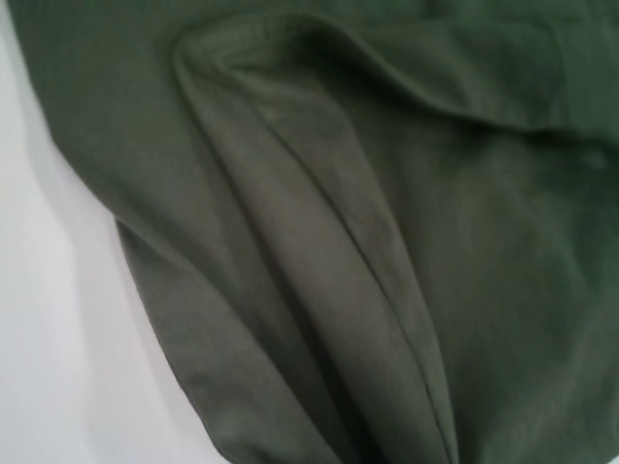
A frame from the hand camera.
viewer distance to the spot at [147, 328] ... 0.207 metres.
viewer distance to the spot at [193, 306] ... 0.206 metres.
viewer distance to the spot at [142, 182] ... 0.205 metres.
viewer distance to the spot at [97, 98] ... 0.207 metres.
